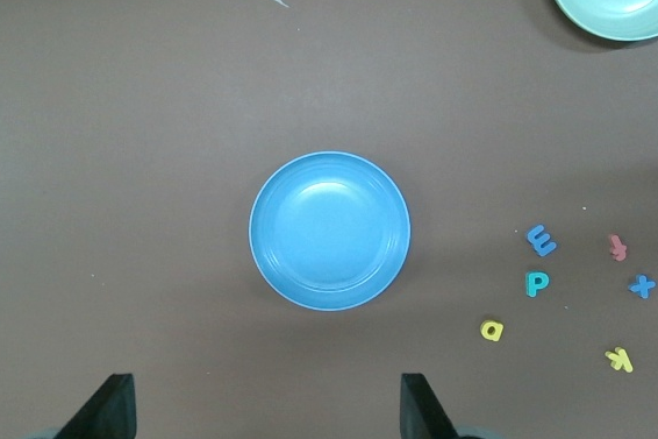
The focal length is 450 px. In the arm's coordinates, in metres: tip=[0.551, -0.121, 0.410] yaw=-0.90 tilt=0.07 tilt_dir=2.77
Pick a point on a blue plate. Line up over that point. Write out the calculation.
Blue plate: pixel (329, 217)
Going straight down, the gripper lands at: (309, 222)
Error right in the image: about 0.026 m
Error up in the image: about 0.007 m
Image right, in the arm's axes = (cos(yaw), sin(yaw)) = (cos(-0.90), sin(-0.90)) = (0.622, -0.783)
Image up, in the arm's axes = (-sin(yaw), cos(yaw)) = (0.783, 0.622)
Move = error right * image right + error up * image up = 0.026 * (0.622, -0.783) + 0.007 * (0.783, 0.622) = (0.022, -0.016) m
Goal = tip + move = (0.551, -0.121) + (0.022, -0.016) = (0.573, -0.137) m
Distance to move = sqrt(0.022^2 + (-0.016)^2) = 0.027 m
Lined up before moving (within 0.02 m)? 0.027 >= 0.02, so no
